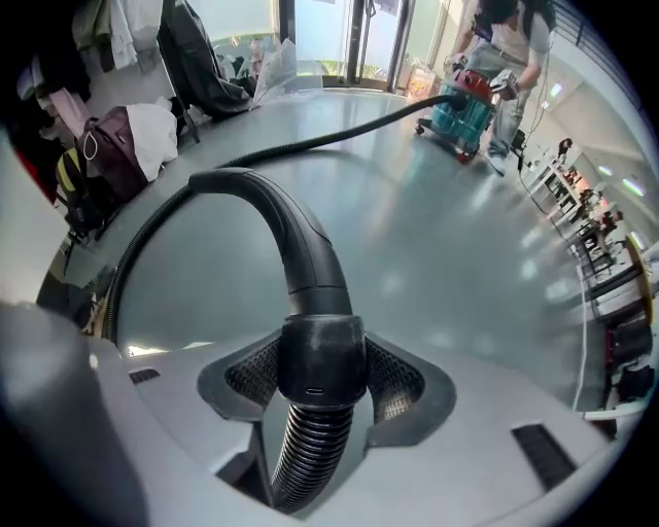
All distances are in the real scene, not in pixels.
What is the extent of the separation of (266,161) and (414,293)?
56.3 cm

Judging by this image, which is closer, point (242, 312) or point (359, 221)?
point (242, 312)

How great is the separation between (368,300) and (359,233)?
146mm

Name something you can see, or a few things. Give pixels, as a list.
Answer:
- black ribbed vacuum hose (307,257)

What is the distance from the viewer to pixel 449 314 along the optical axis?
0.265 meters

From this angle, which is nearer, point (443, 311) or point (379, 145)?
point (443, 311)

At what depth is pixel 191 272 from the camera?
0.275 metres

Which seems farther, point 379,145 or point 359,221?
point 379,145

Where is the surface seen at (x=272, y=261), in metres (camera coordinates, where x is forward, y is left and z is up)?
(0.297, 0.107, -0.006)

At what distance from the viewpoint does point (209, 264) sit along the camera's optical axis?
0.286m

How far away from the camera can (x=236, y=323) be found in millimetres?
243

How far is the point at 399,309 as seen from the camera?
10.61 inches

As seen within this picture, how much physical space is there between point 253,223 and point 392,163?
501 millimetres

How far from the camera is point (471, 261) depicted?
0.322 m

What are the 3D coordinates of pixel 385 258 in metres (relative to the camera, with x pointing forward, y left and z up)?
(0.312, -0.124, 0.000)

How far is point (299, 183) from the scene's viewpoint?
395mm

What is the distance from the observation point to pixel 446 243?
340 mm

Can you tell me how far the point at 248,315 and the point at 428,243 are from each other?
42.0 cm
